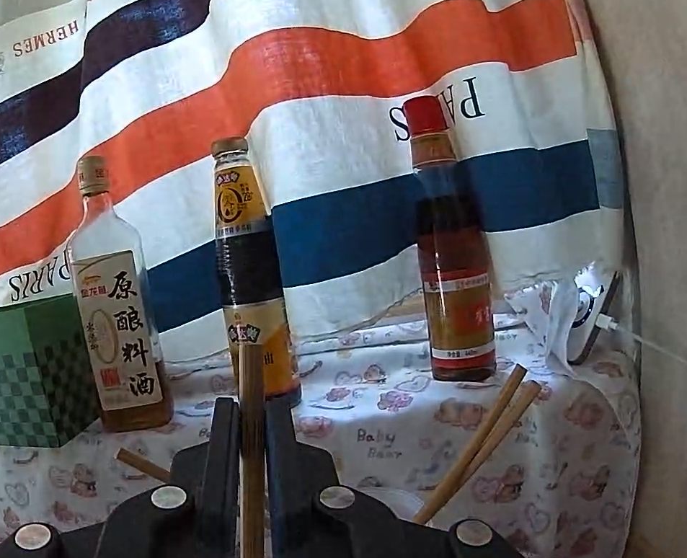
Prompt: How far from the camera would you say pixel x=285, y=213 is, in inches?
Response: 13.2 in

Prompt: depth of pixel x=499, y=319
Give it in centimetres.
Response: 47.6 cm

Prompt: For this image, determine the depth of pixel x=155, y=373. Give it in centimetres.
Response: 36.0 cm

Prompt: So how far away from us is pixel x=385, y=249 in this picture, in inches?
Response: 14.7 in

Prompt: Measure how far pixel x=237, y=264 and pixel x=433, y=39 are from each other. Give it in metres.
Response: 0.269 m

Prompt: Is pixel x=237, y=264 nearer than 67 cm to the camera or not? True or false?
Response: true

